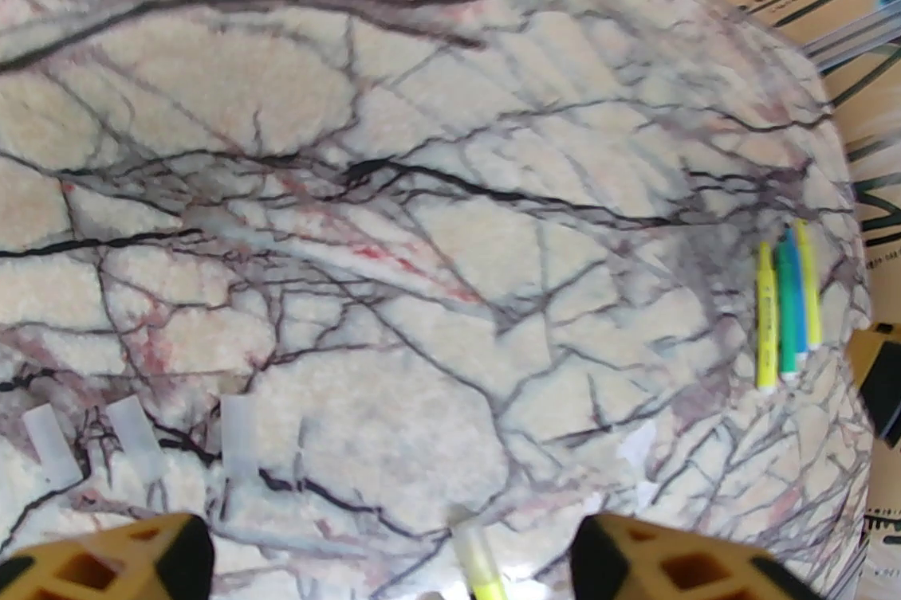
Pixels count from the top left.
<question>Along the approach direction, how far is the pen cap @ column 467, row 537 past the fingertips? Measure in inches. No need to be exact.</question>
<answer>4</answer>
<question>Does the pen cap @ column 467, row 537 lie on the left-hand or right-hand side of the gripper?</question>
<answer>right</answer>
